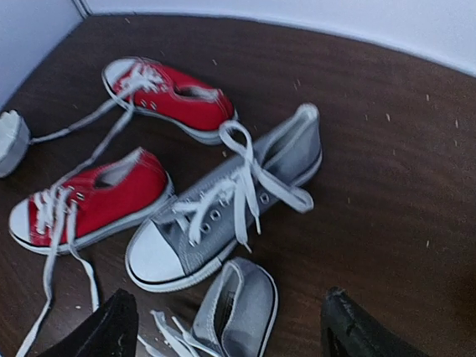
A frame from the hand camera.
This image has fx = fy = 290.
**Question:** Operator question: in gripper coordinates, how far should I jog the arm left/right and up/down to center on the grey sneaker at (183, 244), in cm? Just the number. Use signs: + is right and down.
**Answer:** -3.9, 9.3

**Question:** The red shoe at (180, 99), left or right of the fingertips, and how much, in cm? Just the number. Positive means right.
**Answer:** -5.4

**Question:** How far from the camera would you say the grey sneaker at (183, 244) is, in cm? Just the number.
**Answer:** 25.6

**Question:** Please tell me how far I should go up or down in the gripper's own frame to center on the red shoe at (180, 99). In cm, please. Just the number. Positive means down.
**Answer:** -1.2

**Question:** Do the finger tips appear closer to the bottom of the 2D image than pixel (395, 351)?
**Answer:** no

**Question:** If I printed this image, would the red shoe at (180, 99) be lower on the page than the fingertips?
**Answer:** no

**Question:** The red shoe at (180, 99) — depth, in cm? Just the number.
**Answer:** 33.7

